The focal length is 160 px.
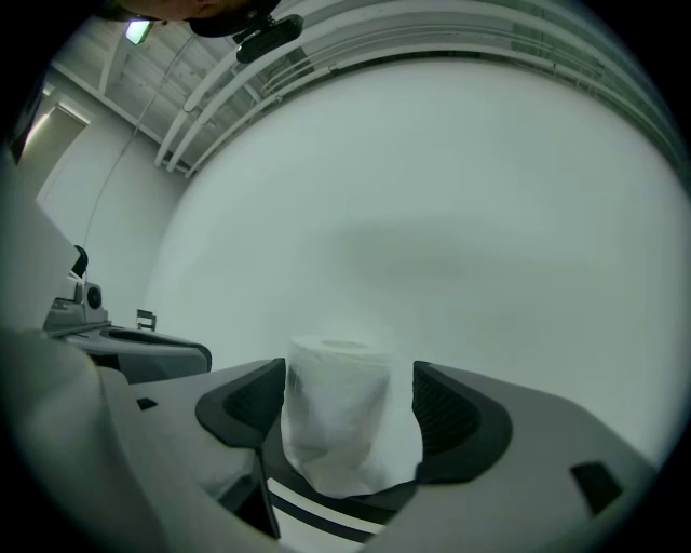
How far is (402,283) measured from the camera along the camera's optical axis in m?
0.173

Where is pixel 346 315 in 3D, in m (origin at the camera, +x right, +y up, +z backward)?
(0.000, -0.045, -0.183)

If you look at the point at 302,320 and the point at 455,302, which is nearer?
the point at 455,302

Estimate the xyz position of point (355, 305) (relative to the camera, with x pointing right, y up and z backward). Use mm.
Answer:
(11, -33, -183)

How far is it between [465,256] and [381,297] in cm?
10.6

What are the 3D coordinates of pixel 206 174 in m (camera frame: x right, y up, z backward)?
(-1.001, 0.731, -0.844)

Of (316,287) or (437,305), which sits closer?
(437,305)

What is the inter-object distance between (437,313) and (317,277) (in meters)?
0.148

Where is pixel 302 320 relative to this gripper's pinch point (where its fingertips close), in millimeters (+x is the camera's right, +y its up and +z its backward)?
(-48, -3, -92)

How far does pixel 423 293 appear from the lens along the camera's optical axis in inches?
6.43

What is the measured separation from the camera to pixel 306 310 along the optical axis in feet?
0.660

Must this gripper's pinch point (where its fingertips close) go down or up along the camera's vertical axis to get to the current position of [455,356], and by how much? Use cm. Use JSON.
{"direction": "down", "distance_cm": 2.7}

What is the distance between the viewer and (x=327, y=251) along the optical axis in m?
0.217

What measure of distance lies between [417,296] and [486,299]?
0.075 metres

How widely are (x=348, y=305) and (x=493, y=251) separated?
0.592ft

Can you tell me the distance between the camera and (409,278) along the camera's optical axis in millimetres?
172

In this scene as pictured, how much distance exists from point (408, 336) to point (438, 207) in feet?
0.525

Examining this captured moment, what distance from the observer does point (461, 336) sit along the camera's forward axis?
13.8cm

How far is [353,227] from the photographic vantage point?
216 mm

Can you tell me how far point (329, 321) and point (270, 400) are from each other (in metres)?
0.125

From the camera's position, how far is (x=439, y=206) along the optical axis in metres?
0.182

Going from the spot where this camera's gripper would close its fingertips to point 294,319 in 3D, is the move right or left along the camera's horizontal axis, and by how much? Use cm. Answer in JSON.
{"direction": "left", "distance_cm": 6.1}

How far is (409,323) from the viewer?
0.160m

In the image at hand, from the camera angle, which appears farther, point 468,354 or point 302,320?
point 302,320

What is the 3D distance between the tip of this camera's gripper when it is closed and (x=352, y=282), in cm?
9.8
